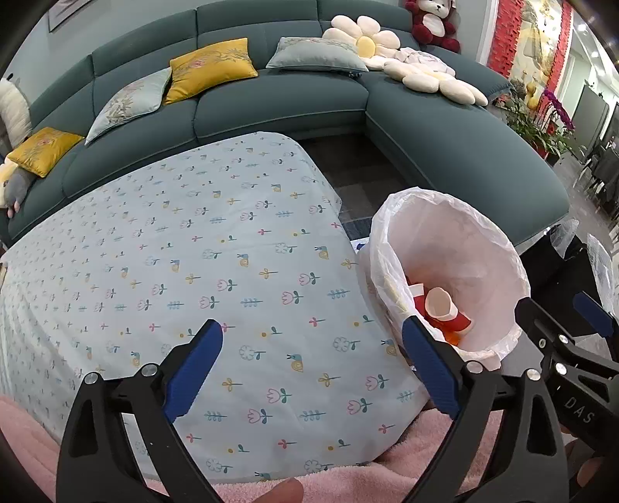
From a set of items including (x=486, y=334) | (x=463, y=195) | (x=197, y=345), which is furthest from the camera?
(x=463, y=195)

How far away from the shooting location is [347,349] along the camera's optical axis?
226 mm

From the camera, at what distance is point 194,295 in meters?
0.258

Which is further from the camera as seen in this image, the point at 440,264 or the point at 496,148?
the point at 496,148

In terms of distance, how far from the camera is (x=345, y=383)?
0.680ft

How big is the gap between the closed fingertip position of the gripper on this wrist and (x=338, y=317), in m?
0.124

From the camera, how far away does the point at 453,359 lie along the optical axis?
7.4cm

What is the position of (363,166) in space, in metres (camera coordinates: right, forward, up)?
(0.260, 1.092, 0.416)

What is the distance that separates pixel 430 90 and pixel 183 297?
1.039 m

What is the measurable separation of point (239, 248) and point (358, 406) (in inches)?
9.06

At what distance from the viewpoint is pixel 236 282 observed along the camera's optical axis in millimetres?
269

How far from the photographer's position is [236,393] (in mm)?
199

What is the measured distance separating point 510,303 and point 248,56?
1.299m

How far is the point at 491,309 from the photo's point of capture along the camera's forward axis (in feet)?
0.964

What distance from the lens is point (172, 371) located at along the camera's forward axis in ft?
0.224

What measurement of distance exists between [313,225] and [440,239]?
23.8 centimetres

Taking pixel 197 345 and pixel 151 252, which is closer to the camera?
pixel 197 345

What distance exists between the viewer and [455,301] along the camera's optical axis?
40.6 centimetres

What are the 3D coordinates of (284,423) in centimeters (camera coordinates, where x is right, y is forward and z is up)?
(-2.4, 18.4, -16.4)

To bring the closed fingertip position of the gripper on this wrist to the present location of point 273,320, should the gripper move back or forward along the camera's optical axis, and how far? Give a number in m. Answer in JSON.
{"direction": "forward", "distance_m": 0.114}

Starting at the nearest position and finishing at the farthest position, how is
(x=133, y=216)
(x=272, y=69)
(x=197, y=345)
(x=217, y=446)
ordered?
1. (x=197, y=345)
2. (x=217, y=446)
3. (x=133, y=216)
4. (x=272, y=69)

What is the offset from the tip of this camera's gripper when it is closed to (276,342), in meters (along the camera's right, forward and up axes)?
(-0.035, 0.100, -0.058)

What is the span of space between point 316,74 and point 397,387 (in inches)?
42.28

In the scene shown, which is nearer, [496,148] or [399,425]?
[399,425]

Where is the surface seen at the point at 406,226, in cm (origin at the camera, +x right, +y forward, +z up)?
(14.6, 34.2, 3.8)

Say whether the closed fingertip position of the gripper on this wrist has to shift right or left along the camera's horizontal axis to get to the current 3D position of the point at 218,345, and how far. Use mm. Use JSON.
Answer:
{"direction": "left", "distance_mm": 45}

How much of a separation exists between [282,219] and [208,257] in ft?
0.368
